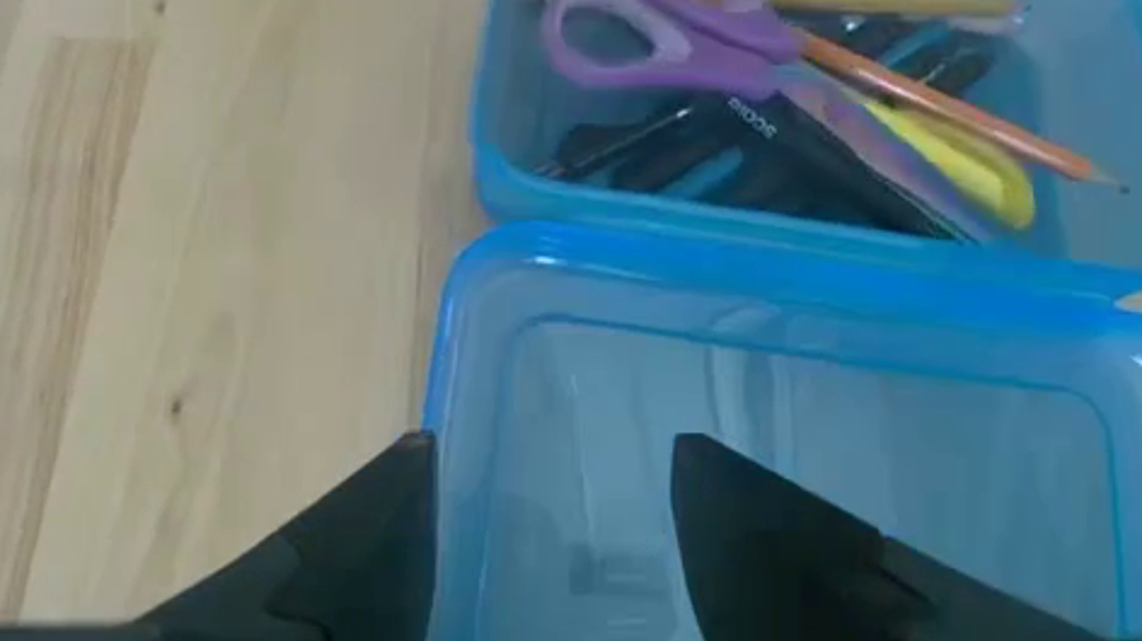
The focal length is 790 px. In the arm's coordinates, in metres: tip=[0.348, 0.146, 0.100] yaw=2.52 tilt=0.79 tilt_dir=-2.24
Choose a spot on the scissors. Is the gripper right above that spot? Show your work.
Scissors: at (724, 47)
Spot straight below the gripper: (502, 585)
Offset right in the image ≈ 0.071 m
Offset up in the image ≈ 0.163 m
Image right, in the arm's axes = (cos(yaw), sin(yaw)) = (cos(2.52), sin(2.52)) = (-0.813, 0.582)
Image up, in the arm's axes = (-sin(yaw), cos(yaw)) = (-0.582, -0.813)
Move = offset right × image right + offset up × image up = 0.071 × (-0.813, 0.582) + 0.163 × (-0.582, -0.813) = (-0.153, -0.091) m
Target = tip + move = (0.348, 0.146) + (-0.153, -0.091) = (0.195, 0.055) m
Length of the move = √((-0.153)² + (-0.091)²) = 0.178 m
Lined up (within 0.02 m)? 0.178 ≥ 0.02, so no
